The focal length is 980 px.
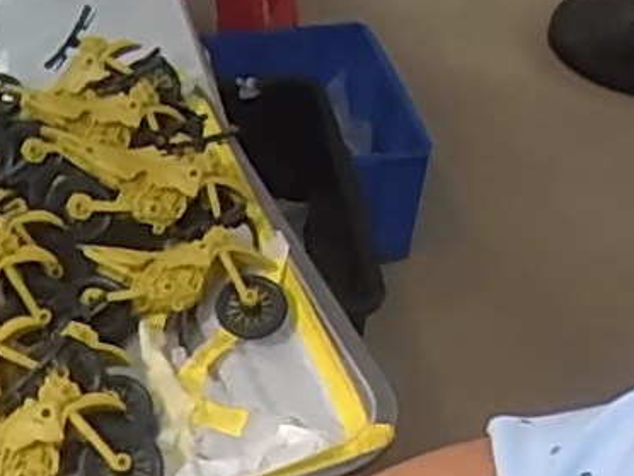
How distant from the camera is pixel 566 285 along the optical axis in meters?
2.145

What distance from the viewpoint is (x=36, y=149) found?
582mm

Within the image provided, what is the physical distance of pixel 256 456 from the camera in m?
0.457

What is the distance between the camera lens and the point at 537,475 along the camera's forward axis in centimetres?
37.5

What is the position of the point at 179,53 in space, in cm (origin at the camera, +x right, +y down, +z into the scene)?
(-11.3, -15.1, 81.2)

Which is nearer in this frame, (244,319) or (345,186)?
(244,319)

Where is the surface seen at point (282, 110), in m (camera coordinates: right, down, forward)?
(-0.048, -0.170, 1.324)

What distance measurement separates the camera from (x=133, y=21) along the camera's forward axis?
2.639ft

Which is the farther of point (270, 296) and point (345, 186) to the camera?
point (345, 186)

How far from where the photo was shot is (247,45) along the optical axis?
176.8 cm

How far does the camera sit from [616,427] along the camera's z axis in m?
0.357

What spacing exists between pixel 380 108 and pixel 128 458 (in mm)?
1403

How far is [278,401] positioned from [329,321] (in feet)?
0.180

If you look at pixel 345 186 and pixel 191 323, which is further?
pixel 345 186

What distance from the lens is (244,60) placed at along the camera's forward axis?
69.51 inches

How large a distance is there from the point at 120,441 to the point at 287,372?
4.09 inches

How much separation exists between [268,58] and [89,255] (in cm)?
128.6

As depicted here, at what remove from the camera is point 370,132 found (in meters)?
1.784

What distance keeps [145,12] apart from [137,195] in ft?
0.958

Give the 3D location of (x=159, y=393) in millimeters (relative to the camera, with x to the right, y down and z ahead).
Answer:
(-80, 78, 491)

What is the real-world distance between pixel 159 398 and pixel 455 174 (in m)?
1.550
